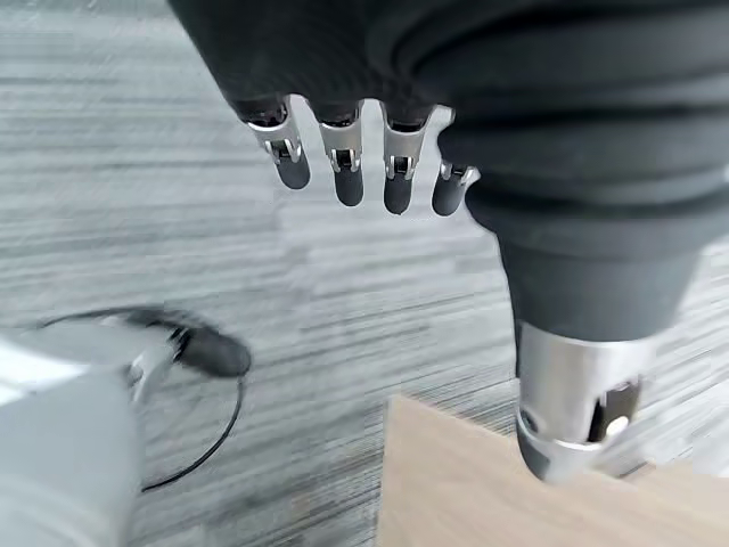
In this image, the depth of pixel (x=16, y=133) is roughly forty-six centimetres.
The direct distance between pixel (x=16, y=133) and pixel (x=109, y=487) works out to fifty-four centimetres.
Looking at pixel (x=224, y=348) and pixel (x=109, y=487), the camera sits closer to pixel (x=109, y=487).
